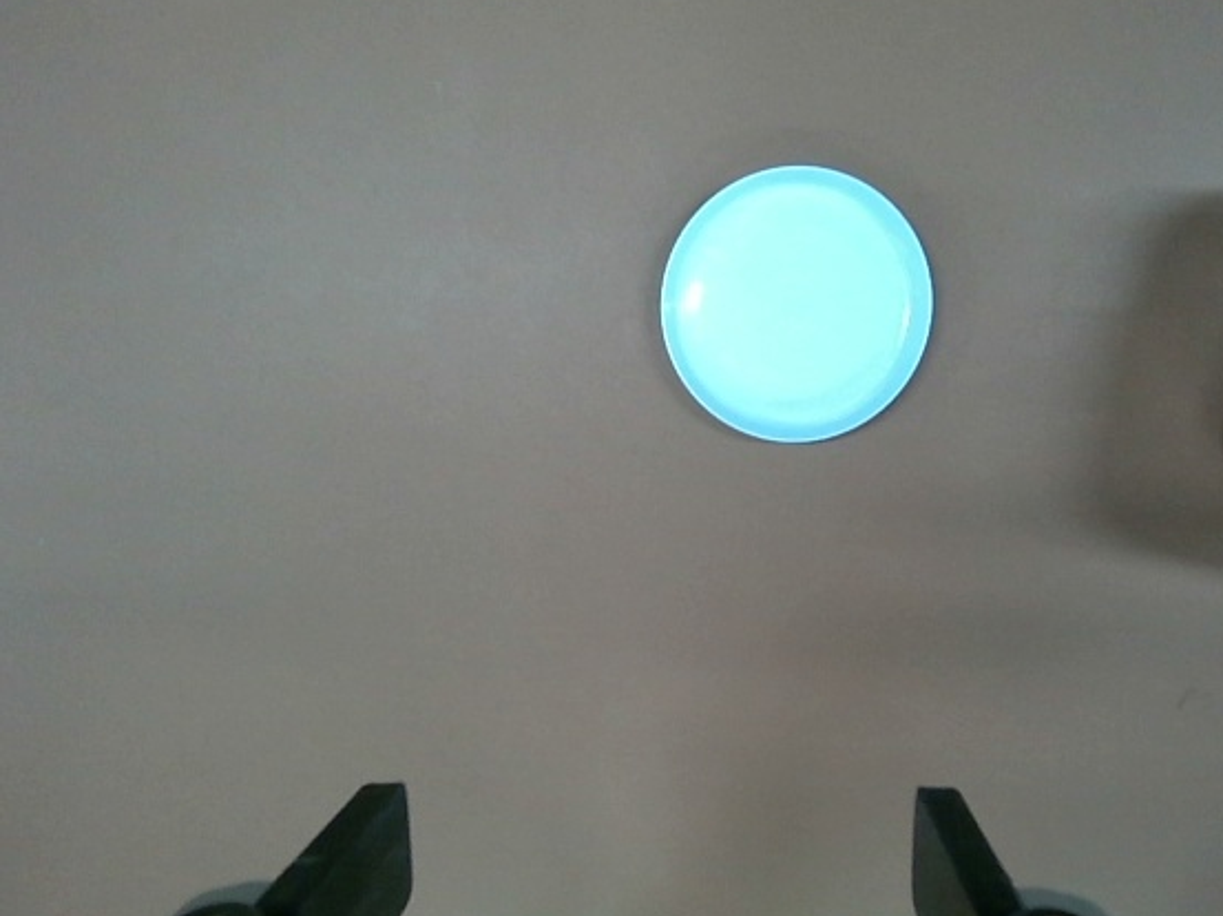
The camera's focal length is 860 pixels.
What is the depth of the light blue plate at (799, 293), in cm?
58.1
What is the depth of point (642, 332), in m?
0.612
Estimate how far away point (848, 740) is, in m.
0.657
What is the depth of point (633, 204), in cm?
59.7
